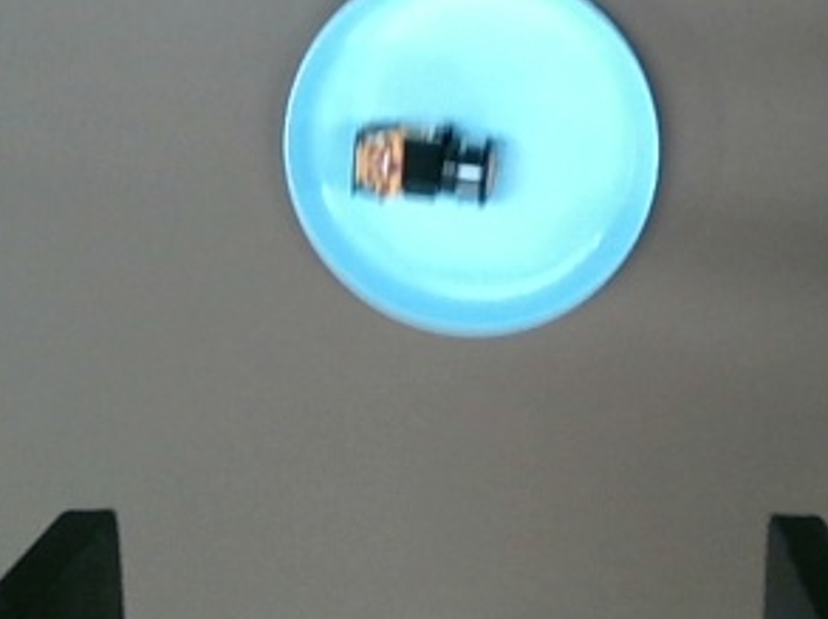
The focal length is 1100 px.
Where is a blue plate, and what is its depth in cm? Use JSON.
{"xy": [560, 66], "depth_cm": 53.8}
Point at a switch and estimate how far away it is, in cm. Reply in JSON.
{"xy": [425, 165], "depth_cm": 53.0}
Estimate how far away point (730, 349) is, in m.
0.563
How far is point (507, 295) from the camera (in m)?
0.561
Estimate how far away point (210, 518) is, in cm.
61.2
